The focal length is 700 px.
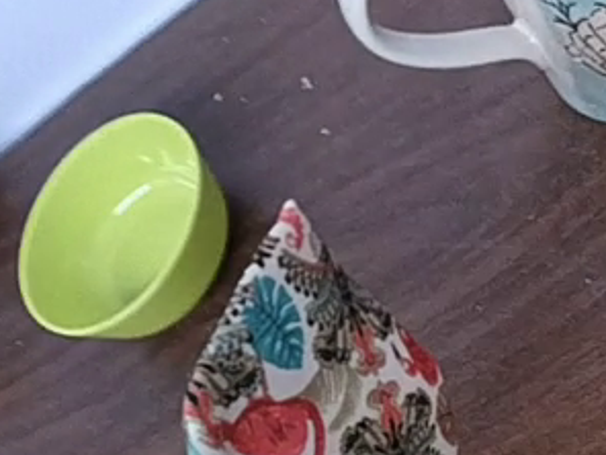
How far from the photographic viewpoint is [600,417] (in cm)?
21.8

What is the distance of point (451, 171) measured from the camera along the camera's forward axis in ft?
0.950

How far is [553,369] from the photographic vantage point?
23.4 centimetres

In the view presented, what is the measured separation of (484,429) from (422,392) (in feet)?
0.387

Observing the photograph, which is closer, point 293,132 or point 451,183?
point 451,183

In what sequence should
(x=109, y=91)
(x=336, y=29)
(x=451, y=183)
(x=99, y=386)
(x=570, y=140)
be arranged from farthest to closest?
(x=109, y=91) > (x=336, y=29) > (x=99, y=386) > (x=451, y=183) > (x=570, y=140)

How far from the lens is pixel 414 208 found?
11.52 inches

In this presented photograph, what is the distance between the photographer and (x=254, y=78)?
0.379m

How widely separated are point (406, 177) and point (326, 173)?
0.042 metres

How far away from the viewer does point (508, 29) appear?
0.235 metres

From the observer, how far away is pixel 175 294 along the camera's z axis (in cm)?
29.1

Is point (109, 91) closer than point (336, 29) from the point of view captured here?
No

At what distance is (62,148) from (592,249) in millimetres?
344

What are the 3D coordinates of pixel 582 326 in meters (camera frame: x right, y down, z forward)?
(0.100, 0.037, 0.235)

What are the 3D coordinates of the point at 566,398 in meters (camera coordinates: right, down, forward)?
(0.092, 0.060, 0.228)

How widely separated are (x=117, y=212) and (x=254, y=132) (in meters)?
0.084

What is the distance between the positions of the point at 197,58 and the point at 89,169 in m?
0.110

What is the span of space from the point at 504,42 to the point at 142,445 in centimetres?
23.4

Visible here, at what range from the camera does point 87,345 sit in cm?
35.6

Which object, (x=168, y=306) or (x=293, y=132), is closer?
(x=168, y=306)

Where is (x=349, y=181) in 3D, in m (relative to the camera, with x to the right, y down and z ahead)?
(0.021, -0.021, 0.315)

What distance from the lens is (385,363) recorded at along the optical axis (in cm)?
12.9

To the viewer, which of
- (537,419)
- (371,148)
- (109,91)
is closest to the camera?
(537,419)
